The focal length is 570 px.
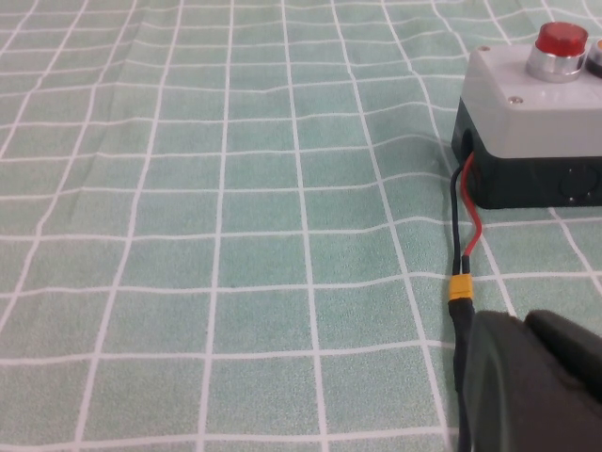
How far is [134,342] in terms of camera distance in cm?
27.4

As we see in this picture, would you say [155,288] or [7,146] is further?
[7,146]

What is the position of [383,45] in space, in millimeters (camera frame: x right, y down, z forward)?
(68, -157, 486)

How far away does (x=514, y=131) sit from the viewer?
288mm

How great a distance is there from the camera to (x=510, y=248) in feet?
0.980

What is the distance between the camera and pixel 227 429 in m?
0.236

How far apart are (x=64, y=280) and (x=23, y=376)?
0.060 m

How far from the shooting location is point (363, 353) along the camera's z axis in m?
0.257

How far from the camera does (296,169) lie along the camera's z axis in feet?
1.205

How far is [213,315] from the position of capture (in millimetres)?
282

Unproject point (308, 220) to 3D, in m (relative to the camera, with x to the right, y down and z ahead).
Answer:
(0.003, -0.006, 0.329)

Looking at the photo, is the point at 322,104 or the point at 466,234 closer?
the point at 466,234

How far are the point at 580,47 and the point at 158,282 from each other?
0.812 feet

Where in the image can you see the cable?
(461,282)

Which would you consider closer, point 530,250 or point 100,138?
point 530,250

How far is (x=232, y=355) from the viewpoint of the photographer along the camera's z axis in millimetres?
263

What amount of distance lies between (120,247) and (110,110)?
0.517ft

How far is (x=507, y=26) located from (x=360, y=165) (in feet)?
0.774
